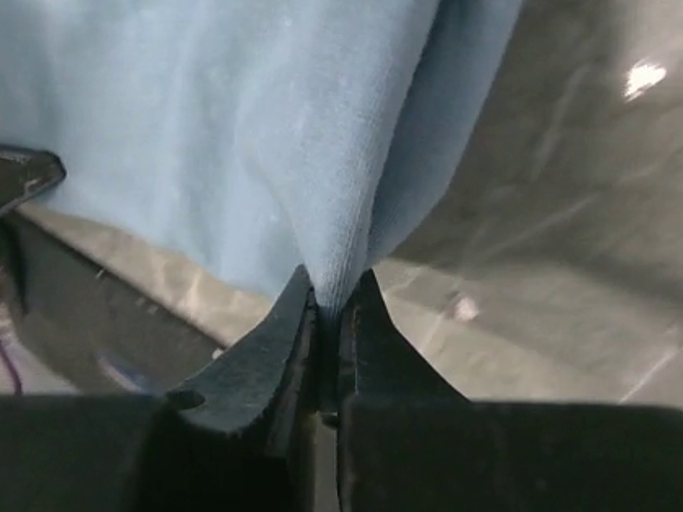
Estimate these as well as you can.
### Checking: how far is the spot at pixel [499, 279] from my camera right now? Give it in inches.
The spot at pixel [499, 279] sits about 6.9in away.

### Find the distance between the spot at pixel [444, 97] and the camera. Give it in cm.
Its depth is about 14.9cm.

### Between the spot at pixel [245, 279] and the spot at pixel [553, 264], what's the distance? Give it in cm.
About 11.7cm.

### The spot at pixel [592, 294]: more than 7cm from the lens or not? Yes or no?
yes

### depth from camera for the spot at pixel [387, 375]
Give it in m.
0.084m or so.

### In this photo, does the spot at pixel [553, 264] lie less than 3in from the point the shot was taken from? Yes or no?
no

